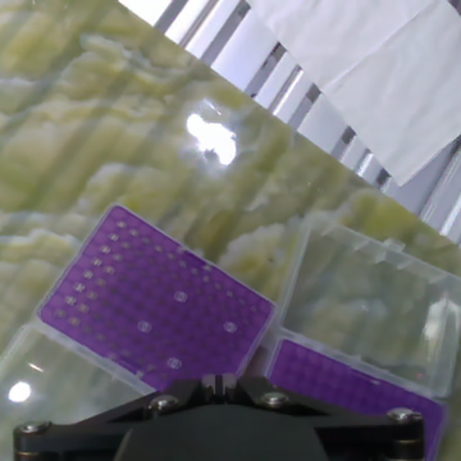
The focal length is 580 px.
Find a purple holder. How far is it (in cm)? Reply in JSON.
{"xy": [142, 302], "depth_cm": 34.6}
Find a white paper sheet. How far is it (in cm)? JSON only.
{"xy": [393, 56], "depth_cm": 45.9}
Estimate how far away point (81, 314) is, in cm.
33.7
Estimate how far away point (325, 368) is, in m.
0.362
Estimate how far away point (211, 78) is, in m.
0.423
